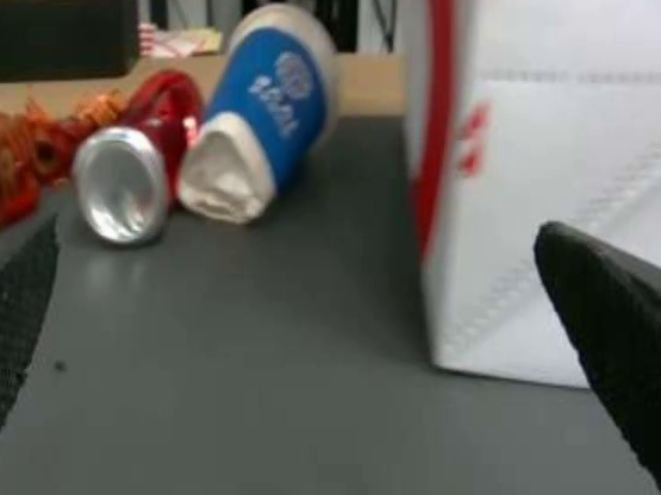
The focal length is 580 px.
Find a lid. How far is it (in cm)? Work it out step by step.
Pixel: (119, 169)
Endpoints: (76, 195), (166, 177)
Size in the image = sqrt((166 - 76)^2 + (195 - 177)^2) = 92 px
Actual size: about 5.4 cm
Distance from the camera = focal length * actual size / size in the image = 580 * 5.4 / 92 = 34.0 cm
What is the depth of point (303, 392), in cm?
24.1
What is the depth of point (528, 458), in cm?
20.6
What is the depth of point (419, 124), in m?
0.29
